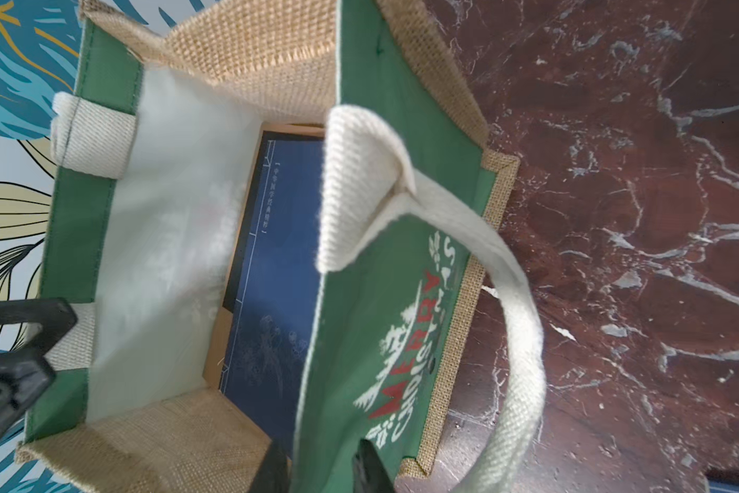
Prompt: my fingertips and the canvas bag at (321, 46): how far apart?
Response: ~12.3 centimetres

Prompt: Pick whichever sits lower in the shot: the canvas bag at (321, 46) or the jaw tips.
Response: the jaw tips

